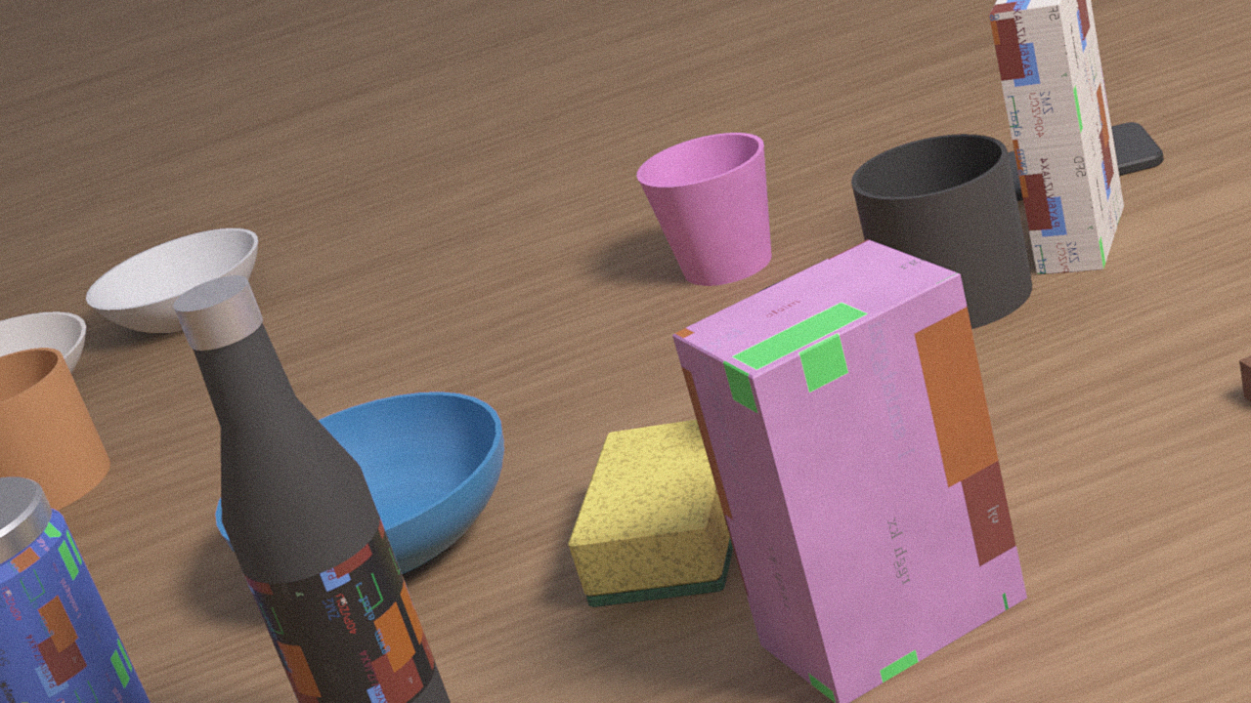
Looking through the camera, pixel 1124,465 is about 33 in away.
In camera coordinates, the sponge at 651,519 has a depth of 33 in.
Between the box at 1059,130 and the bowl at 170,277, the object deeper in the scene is the bowl.
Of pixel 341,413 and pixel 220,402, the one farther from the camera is pixel 341,413.
